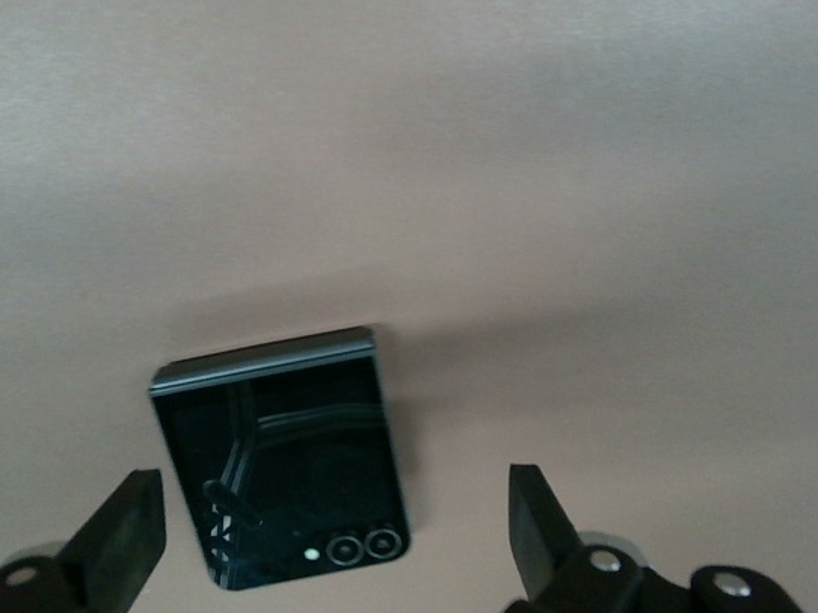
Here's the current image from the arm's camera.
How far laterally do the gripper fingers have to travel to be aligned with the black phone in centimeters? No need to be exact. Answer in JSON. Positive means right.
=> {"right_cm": -2}
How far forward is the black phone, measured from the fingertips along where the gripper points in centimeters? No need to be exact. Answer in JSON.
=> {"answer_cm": 2}
